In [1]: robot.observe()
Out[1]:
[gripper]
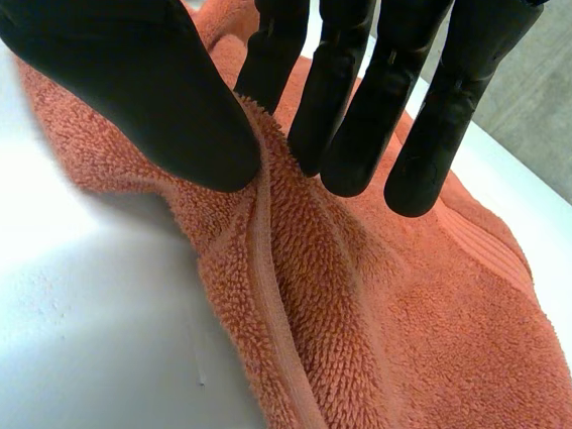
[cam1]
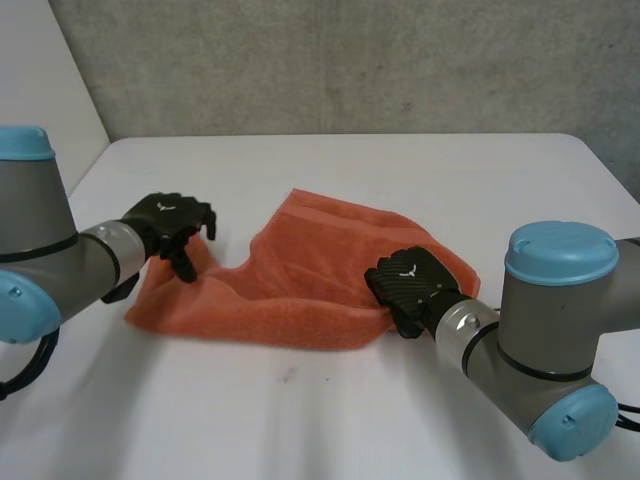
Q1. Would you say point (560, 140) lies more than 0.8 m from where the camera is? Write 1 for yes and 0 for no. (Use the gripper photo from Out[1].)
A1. 0

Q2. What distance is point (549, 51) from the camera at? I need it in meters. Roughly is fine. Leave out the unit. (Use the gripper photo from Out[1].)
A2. 0.56

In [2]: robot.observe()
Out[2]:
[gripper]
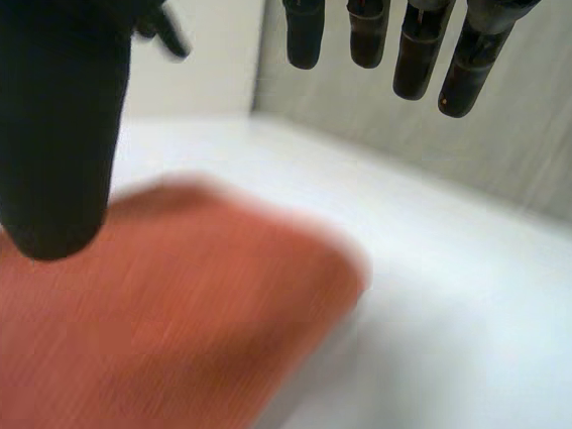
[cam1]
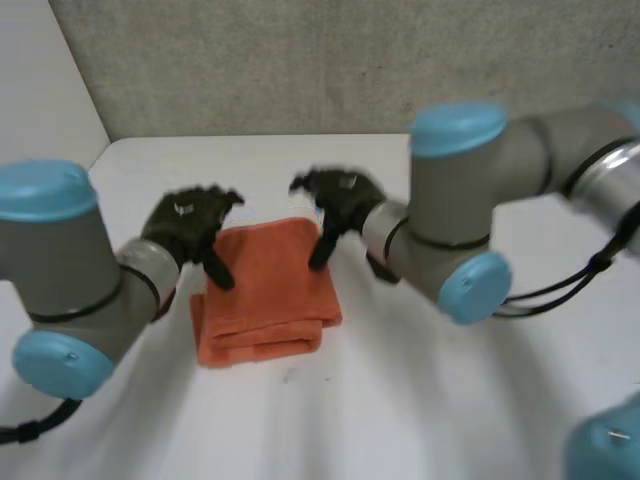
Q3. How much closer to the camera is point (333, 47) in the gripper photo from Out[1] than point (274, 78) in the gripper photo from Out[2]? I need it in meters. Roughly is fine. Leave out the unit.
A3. 0.69

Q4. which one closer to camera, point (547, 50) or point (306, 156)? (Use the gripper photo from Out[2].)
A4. point (547, 50)

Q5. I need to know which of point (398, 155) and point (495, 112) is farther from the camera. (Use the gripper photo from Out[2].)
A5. point (398, 155)

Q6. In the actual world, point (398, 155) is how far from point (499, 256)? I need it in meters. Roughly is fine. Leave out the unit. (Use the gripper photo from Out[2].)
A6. 0.27

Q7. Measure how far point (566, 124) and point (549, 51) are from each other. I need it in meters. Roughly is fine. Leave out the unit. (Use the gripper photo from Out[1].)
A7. 0.11

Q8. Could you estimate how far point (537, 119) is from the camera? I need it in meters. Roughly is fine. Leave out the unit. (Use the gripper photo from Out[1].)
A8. 0.58

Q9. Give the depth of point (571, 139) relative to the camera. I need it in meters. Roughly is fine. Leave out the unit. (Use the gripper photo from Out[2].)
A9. 0.49

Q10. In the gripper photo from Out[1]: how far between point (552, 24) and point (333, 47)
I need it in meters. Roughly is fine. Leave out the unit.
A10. 0.60

